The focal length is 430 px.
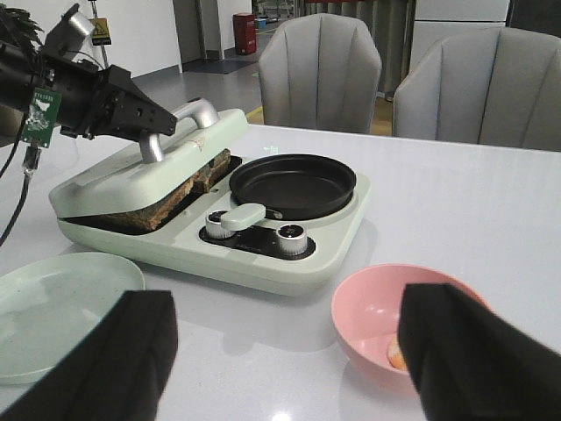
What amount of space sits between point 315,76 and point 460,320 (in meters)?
1.81

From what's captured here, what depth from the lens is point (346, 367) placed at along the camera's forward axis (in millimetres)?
383

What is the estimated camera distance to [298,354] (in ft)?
1.31

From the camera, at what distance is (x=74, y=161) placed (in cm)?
85.1

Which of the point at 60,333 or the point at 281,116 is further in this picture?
the point at 281,116

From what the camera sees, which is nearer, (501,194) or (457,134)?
(501,194)

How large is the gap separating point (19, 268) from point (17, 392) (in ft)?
0.56

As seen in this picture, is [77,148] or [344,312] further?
[77,148]

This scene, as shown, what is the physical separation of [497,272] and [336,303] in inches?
9.26

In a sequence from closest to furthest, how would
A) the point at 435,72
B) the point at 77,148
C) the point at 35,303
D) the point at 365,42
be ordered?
the point at 35,303, the point at 77,148, the point at 435,72, the point at 365,42

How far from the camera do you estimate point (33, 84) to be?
0.39 m

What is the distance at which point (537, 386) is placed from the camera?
64 mm

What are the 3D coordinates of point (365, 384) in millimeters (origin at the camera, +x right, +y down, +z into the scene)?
(73, 156, 367)

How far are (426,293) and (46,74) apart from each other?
1.342 feet

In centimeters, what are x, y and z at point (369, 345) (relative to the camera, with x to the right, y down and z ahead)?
(8.3, 13.2, 39.4)

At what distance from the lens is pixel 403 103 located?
4.057 ft

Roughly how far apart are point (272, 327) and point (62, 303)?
229mm

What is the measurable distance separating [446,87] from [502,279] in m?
0.91

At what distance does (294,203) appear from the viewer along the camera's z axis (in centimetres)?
53.9

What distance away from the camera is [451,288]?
0.324 ft

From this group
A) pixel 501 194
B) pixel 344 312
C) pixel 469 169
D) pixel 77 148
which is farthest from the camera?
pixel 77 148

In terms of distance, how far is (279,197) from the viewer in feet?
1.82

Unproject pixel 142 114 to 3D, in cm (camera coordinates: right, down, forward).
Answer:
(-14.2, -9.0, 45.2)
